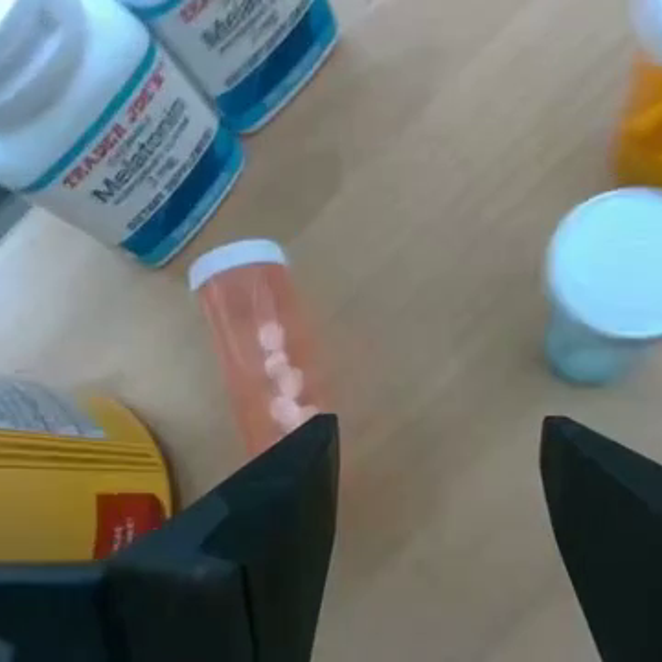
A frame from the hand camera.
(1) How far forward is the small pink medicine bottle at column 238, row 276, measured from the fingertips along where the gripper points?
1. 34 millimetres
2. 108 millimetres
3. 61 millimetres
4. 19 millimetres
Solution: 3
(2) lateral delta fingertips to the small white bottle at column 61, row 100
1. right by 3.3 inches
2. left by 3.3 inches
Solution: 2
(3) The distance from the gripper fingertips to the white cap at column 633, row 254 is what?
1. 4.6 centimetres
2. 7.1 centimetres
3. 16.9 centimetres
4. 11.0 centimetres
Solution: 1
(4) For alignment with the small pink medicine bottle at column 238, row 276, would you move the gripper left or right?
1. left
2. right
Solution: 1
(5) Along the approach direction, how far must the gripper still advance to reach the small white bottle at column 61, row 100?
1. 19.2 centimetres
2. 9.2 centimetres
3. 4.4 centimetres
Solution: 3
